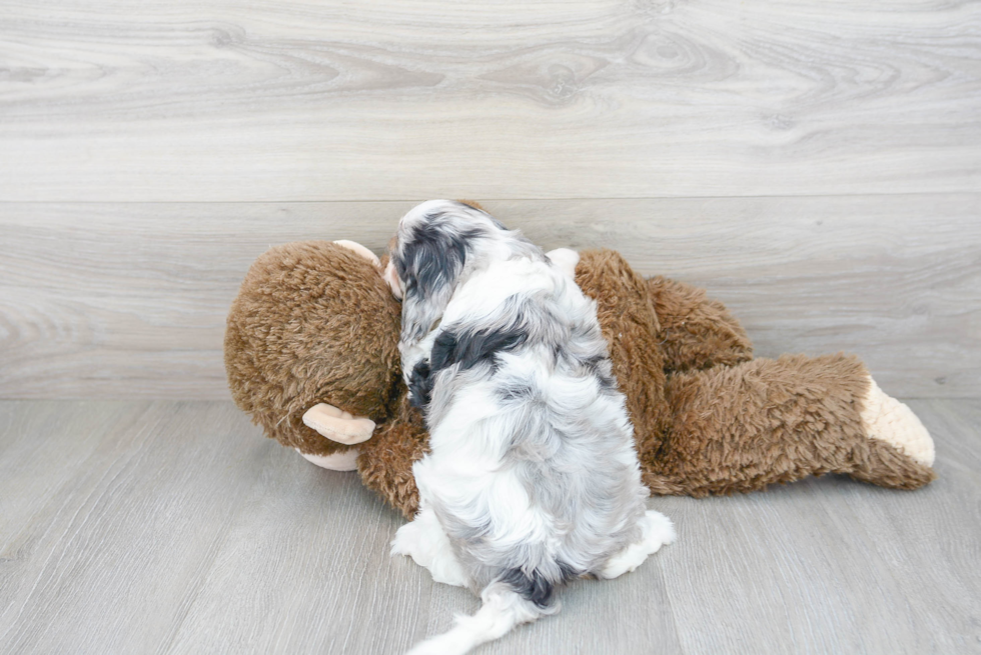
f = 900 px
Estimate how far from the lens the stuffed animal toy is. Tell me briefly. Close to 25.7 inches.
What's the distance to the spot at pixel (446, 72) from the camera position? Tell me briefly. Depth: 26.1 inches.
the spot at pixel (605, 153) further from lens than the spot at pixel (455, 445)
(yes/no) yes
Tell me if the spot at pixel (234, 518) is beyond 40 inches from the camera. (yes/no) no
